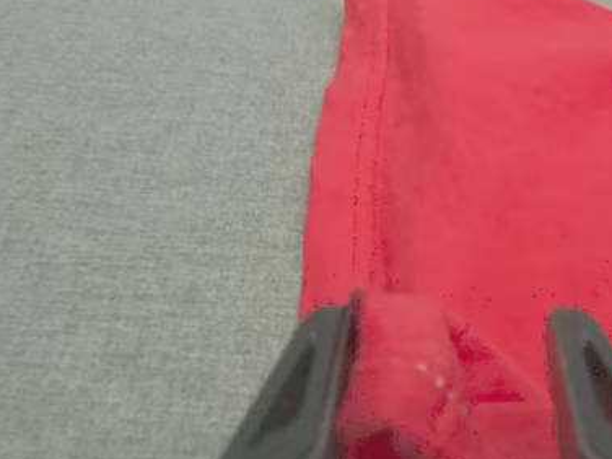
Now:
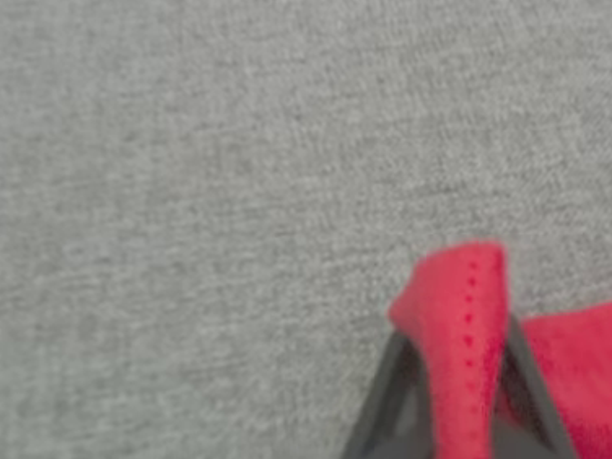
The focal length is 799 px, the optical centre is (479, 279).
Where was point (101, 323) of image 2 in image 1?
[301, 110]
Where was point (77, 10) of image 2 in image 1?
[301, 11]
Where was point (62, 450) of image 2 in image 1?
[279, 142]
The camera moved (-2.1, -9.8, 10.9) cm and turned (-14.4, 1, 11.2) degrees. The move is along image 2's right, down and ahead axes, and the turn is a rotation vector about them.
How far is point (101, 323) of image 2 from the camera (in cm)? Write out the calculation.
In image 1: (301, 110)
Lens distortion: small
Corrected for the turn = (301, 110) rotated by (14.4, -1, -11.2) degrees = (218, -72)
Parallax in y = -72 - 323 = -395 px
Pixels from centre = -72 - 279 = -351 px
Depth = (focal length × move down - pixels from centre × move ahead) / parallax = (799 × (-9.8) - (-351) × 10.9) / (-395) = (-7830.2 - (-3825.9)) / (-395) = -4004.3 / (-395) = 10.1 cm
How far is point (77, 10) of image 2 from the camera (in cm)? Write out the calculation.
In image 1: (301, 11)
Lens distortion: small
Corrected for the turn = (301, 11) rotated by (14.4, -1, -11.2) degrees = (187, -190)
Parallax in y = -190 - 10 = -200 px
Pixels from centre = -190 - 279 = -469 px
Depth = (focal length × move down - pixels from centre × move ahead) / parallax = (799 × (-9.8) - (-469) × 10.9) / (-200) = (-7830.2 - (-5112.1)) / (-200) = -2718.1 / (-200) = 13.6 cm
